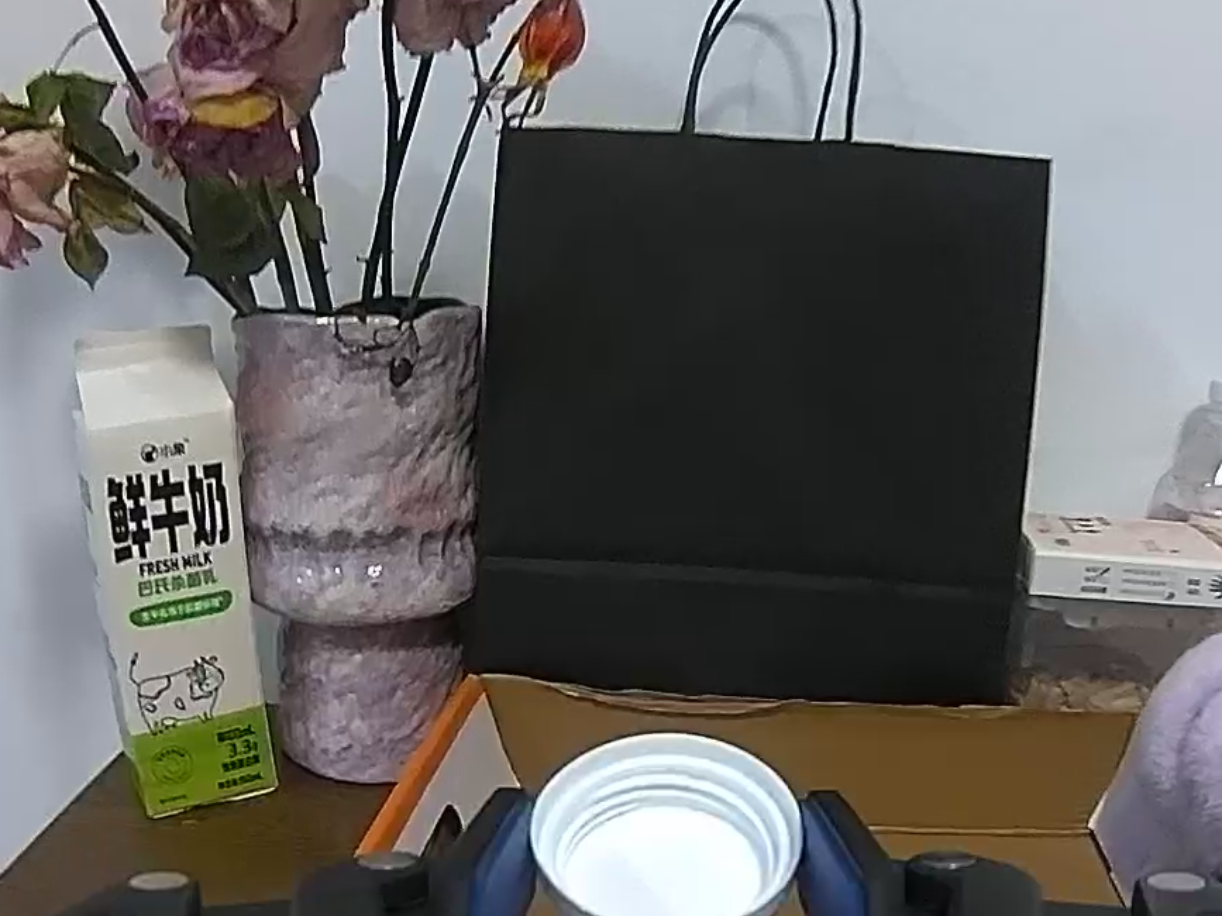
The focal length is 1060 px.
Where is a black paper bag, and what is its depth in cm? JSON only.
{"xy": [757, 378], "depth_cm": 46.3}
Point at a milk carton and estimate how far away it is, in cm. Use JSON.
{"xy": [154, 416], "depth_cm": 43.2}
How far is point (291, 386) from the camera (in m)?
0.455
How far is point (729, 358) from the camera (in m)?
0.462
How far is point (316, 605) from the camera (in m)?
0.477
